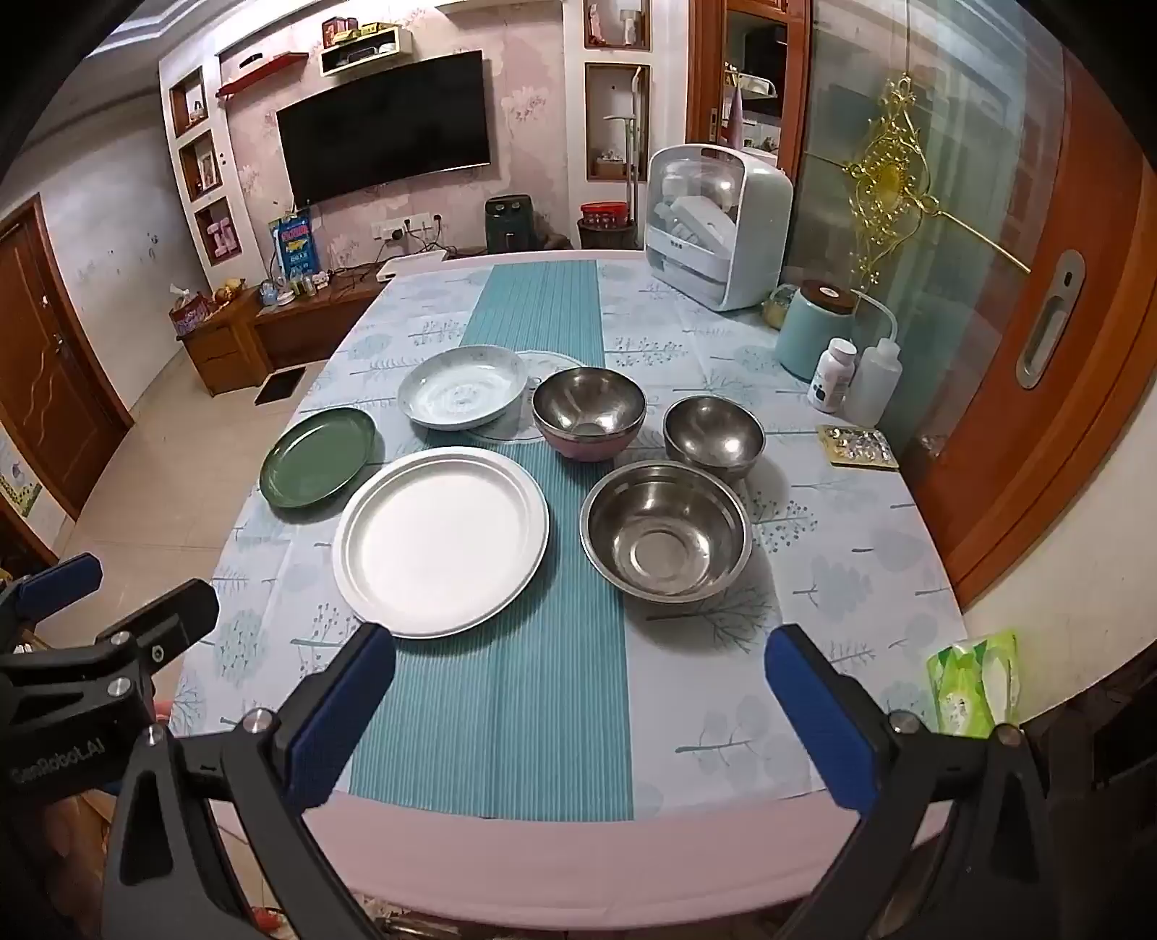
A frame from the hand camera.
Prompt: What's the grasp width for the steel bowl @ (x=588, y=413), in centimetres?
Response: about 11.8 cm

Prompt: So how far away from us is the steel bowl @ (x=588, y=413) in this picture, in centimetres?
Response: about 49.1 cm

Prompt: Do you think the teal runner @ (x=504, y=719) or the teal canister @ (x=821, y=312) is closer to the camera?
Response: the teal runner

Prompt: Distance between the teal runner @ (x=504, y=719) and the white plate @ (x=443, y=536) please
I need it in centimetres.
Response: about 19.2 cm

